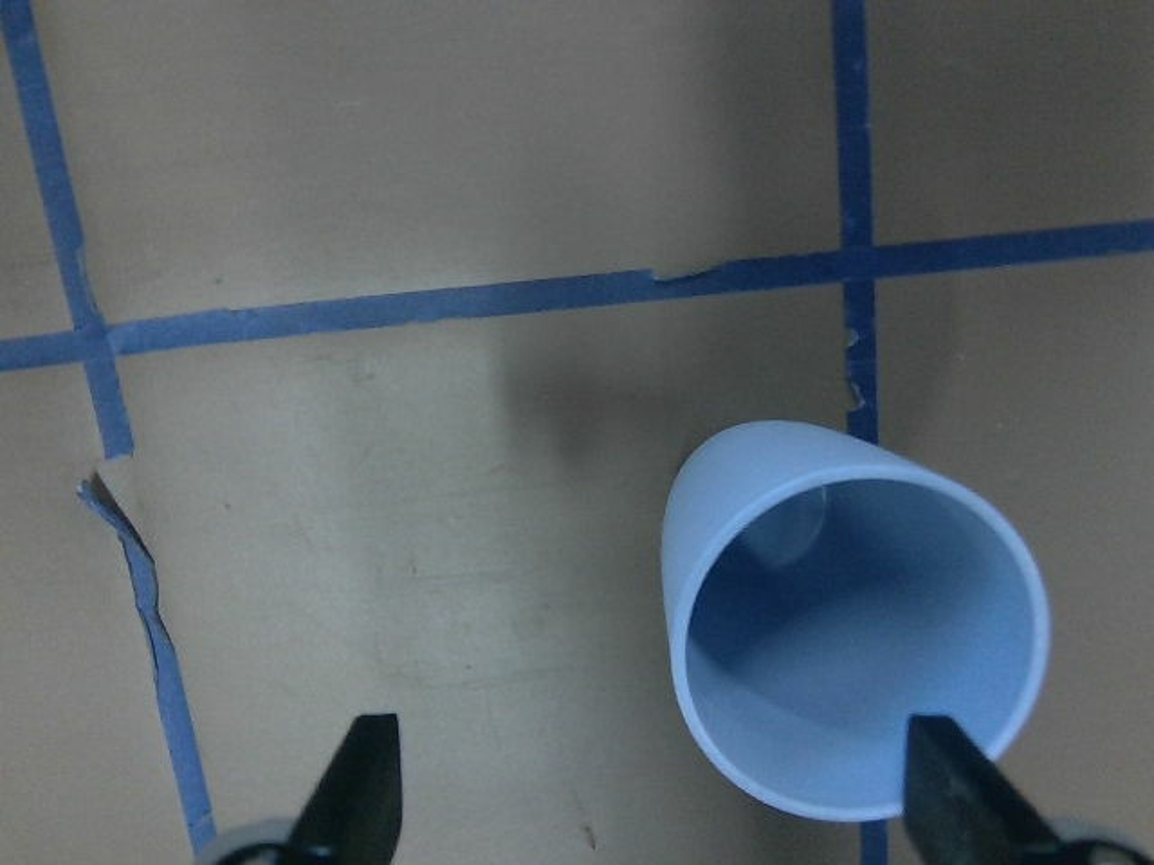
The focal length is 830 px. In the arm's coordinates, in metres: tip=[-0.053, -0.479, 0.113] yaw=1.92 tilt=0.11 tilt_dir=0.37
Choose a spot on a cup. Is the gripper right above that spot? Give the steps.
Cup: at (851, 593)
Spot straight below the gripper: (618, 532)
Gap right in the picture ~ 0.069 m
Gap up in the picture ~ -0.011 m
Picture right, in the arm's axes = (cos(yaw), sin(yaw)) = (cos(1.92), sin(1.92)) = (-0.342, 0.940)
Picture up, in the arm's axes = (-sin(yaw), cos(yaw)) = (-0.940, -0.342)
Move = gap right * picture right + gap up * picture up = 0.069 * (-0.342, 0.940) + (-0.011) * (-0.940, -0.342) = (-0.013, 0.069) m
Target = tip + move = (-0.053, -0.479) + (-0.013, 0.069) = (-0.066, -0.410) m
Distance to move = sqrt((-0.013)**2 + 0.069**2) = 0.070 m
Lined up (within 0.02 m)? 0.070 >= 0.02, so no
